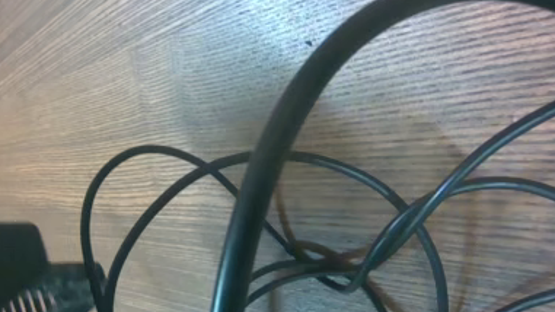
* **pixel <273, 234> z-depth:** 0.224 m
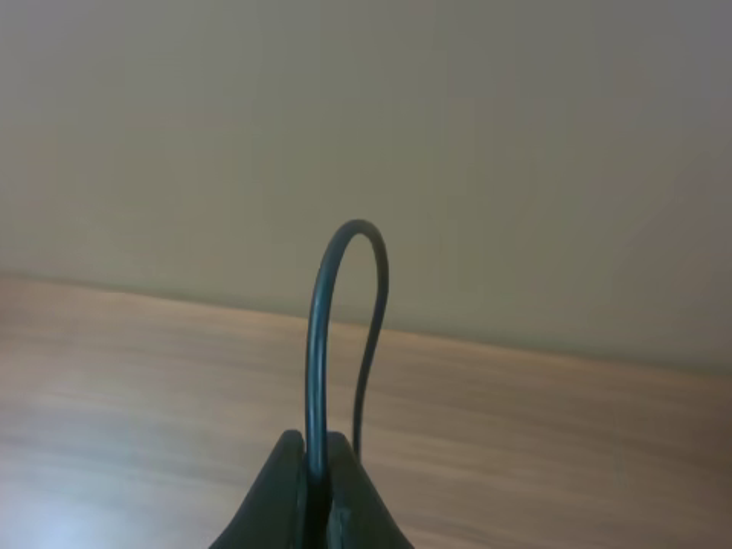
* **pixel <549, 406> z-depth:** 0.530 m
